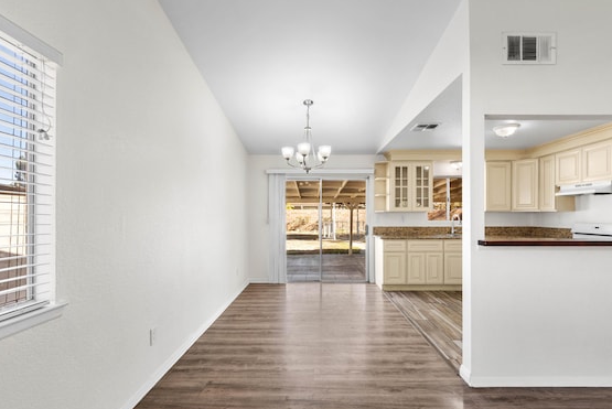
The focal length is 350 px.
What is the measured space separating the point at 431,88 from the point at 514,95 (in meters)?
0.94

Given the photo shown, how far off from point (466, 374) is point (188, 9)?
3.63 meters

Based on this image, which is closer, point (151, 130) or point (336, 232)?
point (151, 130)

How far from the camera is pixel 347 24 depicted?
3075mm

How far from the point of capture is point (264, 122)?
523 cm

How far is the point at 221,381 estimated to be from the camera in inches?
104

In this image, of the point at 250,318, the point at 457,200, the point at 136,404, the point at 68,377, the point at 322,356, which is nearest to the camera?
the point at 68,377

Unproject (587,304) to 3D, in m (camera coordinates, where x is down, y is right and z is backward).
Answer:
(0.75, 2.11, -2.55)

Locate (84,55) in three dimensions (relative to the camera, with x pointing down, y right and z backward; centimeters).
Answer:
(-78, -117, -188)

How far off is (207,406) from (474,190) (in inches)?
95.5

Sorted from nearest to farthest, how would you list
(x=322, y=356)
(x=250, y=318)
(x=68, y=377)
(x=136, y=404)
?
(x=68, y=377) < (x=136, y=404) < (x=322, y=356) < (x=250, y=318)

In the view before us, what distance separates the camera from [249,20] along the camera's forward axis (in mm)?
3033

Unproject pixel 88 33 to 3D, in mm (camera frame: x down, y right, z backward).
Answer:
(-916, -1165, -1913)

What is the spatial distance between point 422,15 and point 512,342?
8.88 feet

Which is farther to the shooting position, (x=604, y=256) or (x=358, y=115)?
(x=358, y=115)

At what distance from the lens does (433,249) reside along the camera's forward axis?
5.75 m

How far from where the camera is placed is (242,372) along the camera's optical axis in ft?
9.17

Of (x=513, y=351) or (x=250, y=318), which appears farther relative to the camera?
(x=250, y=318)

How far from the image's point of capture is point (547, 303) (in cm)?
257

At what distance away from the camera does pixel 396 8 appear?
2.87 m

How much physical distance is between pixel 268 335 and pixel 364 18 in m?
3.17

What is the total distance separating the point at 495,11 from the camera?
265 cm

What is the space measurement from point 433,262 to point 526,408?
3.59 metres
